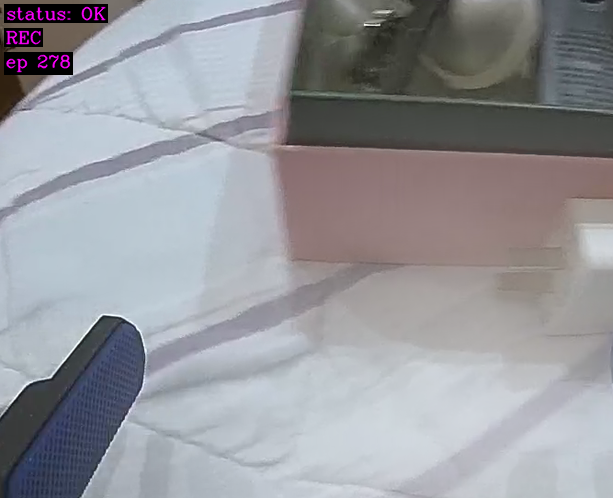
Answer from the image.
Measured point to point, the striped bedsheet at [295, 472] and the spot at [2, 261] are one hundred seven millimetres apart.
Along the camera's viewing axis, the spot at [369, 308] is one hundred forty-nine millimetres out.
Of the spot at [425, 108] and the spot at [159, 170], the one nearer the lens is the spot at [425, 108].
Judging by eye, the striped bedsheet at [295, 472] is one hundred twenty-five millimetres from the camera.
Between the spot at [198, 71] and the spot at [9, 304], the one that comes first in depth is the spot at [9, 304].
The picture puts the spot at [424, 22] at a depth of one hundred fifty-six millimetres.
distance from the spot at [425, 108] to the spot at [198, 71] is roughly one hundred twenty millimetres
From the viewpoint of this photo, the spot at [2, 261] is one hundred fifty-eight millimetres away.
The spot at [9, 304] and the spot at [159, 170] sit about sixty-five millimetres from each other.
